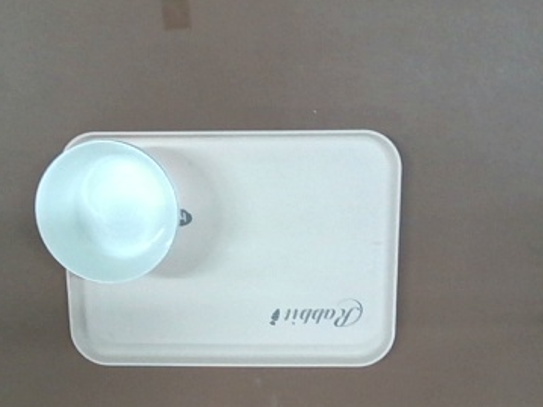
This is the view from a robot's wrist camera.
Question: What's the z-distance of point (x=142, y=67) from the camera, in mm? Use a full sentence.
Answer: In this image, the depth of point (x=142, y=67) is roughly 524 millimetres.

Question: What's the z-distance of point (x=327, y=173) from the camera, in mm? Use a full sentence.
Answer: In this image, the depth of point (x=327, y=173) is roughly 535 millimetres.

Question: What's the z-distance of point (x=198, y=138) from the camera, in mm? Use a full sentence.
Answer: In this image, the depth of point (x=198, y=138) is roughly 531 millimetres.

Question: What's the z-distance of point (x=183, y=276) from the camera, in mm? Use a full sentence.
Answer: In this image, the depth of point (x=183, y=276) is roughly 548 millimetres.

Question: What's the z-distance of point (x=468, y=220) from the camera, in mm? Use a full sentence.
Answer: In this image, the depth of point (x=468, y=220) is roughly 542 millimetres.

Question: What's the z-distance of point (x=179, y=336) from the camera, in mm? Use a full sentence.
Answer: In this image, the depth of point (x=179, y=336) is roughly 555 millimetres.

